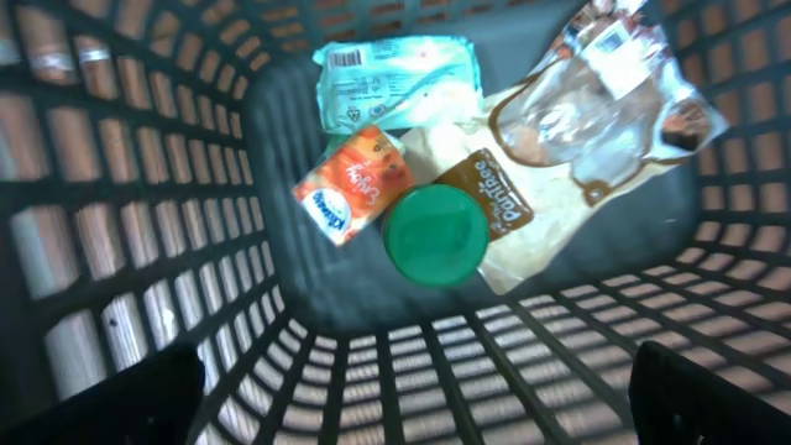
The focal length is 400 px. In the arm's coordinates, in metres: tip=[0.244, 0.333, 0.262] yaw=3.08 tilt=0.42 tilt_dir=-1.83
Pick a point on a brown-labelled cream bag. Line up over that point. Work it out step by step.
Brown-labelled cream bag: pixel (502, 197)
Going straight down, the gripper lands at: (370, 251)
Gap right in the picture ≈ 0.105 m
Gap up in the picture ≈ 0.047 m
Picture right, in the arm's axes = (cos(yaw), sin(yaw)) = (cos(3.08), sin(3.08)) = (-0.998, 0.062)
Picture up, in the arm's axes = (-sin(yaw), cos(yaw)) = (-0.062, -0.998)
Move = gap right × picture right + gap up × picture up = 0.105 × (-0.998, 0.062) + 0.047 × (-0.062, -0.998) = (-0.108, -0.040) m
New position = tip + move = (0.244, 0.333) + (-0.108, -0.040) = (0.136, 0.293) m
Length of the move = √((-0.108)² + (-0.040)²) = 0.115 m
Lined up already (within 0.02 m)? 0.115 ≥ 0.02, so no
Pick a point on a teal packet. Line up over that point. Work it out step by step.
Teal packet: pixel (396, 80)
Going straight down, the gripper lands at: (370, 251)
Gap right in the picture ≈ 0.016 m
Gap up in the picture ≈ 0.131 m
Picture right, in the arm's axes = (cos(yaw), sin(yaw)) = (cos(3.08), sin(3.08)) = (-0.998, 0.062)
Picture up, in the arm's axes = (-sin(yaw), cos(yaw)) = (-0.062, -0.998)
Move = gap right × picture right + gap up × picture up = 0.016 × (-0.998, 0.062) + 0.131 × (-0.062, -0.998) = (-0.024, -0.130) m
New position = tip + move = (0.244, 0.333) + (-0.024, -0.130) = (0.220, 0.203) m
Length of the move = √((-0.024)² + (-0.130)²) = 0.132 m
Lined up already (within 0.02 m)? 0.132 ≥ 0.02, so no
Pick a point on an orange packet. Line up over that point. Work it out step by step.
Orange packet: pixel (352, 186)
Going straight down, the gripper lands at: (370, 251)
Gap right in the picture ≈ -0.014 m
Gap up in the picture ≈ 0.051 m
Picture right, in the arm's axes = (cos(yaw), sin(yaw)) = (cos(3.08), sin(3.08)) = (-0.998, 0.062)
Picture up, in the arm's axes = (-sin(yaw), cos(yaw)) = (-0.062, -0.998)
Move = gap right × picture right + gap up × picture up = -0.014 × (-0.998, 0.062) + 0.051 × (-0.062, -0.998) = (0.011, -0.052) m
New position = tip + move = (0.244, 0.333) + (0.011, -0.052) = (0.255, 0.281) m
Length of the move = √(0.011² + (-0.052)²) = 0.053 m
Lined up already (within 0.02 m)? 0.053 ≥ 0.02, so no
